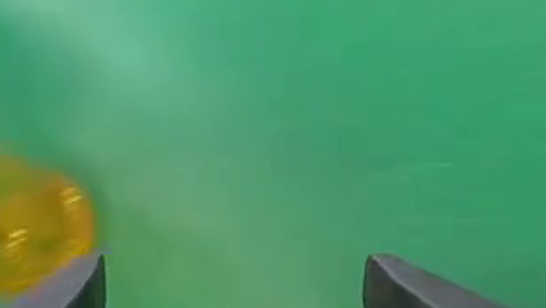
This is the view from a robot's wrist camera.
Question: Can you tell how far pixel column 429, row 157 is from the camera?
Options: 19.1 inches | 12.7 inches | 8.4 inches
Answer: 8.4 inches

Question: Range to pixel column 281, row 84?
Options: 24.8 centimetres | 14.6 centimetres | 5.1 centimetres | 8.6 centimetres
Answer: 24.8 centimetres

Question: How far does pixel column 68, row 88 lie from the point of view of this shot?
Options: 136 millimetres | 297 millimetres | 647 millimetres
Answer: 297 millimetres

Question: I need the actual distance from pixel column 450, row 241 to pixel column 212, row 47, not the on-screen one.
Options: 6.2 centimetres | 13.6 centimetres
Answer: 13.6 centimetres

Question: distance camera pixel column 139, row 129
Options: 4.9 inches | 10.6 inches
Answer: 10.6 inches

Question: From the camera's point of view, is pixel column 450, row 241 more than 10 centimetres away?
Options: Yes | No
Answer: Yes

